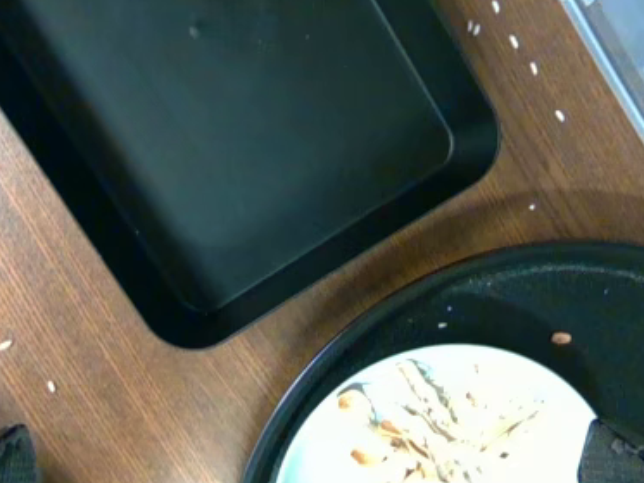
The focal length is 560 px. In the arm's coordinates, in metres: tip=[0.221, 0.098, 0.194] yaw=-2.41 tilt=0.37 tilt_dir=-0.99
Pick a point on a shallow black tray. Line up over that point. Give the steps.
Shallow black tray: at (208, 99)
Going straight down, the gripper lands at: (290, 288)
Offset right in the picture ≈ -0.043 m
Offset up in the picture ≈ 0.095 m
Picture right, in the arm's axes = (cos(yaw), sin(yaw)) = (cos(-2.41), sin(-2.41)) = (-0.744, -0.668)
Picture up, in the arm's axes = (-sin(yaw), cos(yaw)) = (0.668, -0.744)
Move = offset right * picture right + offset up * picture up = -0.043 * (-0.744, -0.668) + 0.095 * (0.668, -0.744) = (0.095, -0.042) m
Target = tip + move = (0.221, 0.098) + (0.095, -0.042) = (0.316, 0.056) m
Distance to move = sqrt(0.095^2 + (-0.042)^2) = 0.104 m
Lined up already (within 0.02 m)? 0.104 >= 0.02, so no
